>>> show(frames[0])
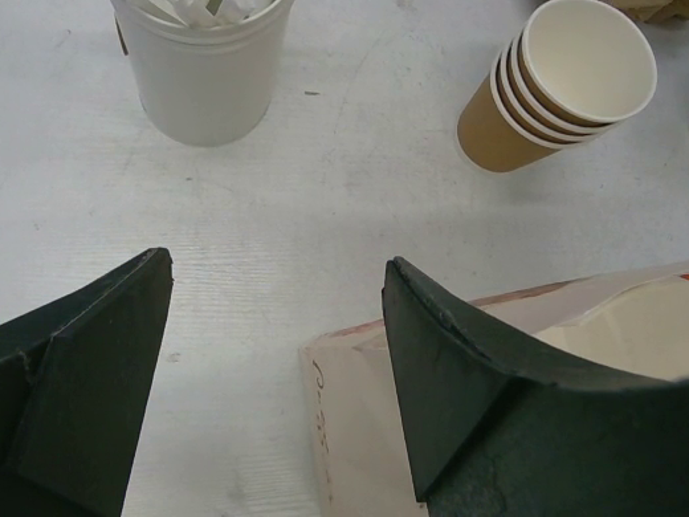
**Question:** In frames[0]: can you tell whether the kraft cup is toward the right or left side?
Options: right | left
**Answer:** right

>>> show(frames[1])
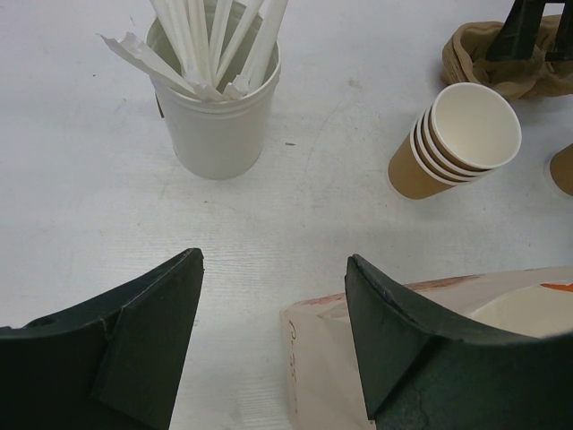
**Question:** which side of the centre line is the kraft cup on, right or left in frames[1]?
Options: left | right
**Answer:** right

